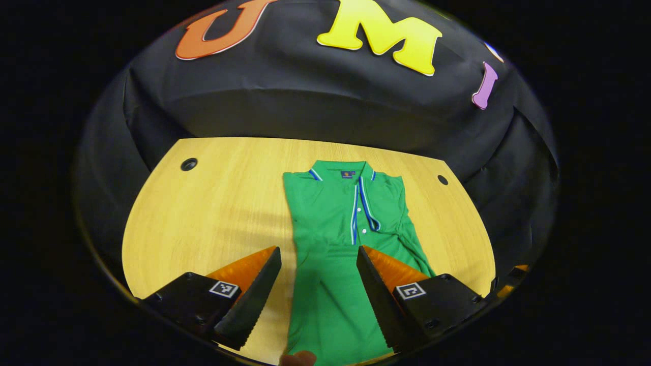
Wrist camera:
| depth at the spot at (376,124) | 44.3 cm |
| depth at the spot at (401,252) | 26.9 cm |
| depth at the spot at (308,119) | 42.2 cm |
| depth at the spot at (277,71) | 29.5 cm |
| depth at the spot at (212,162) | 35.7 cm |
| depth at the spot at (344,299) | 18.9 cm |
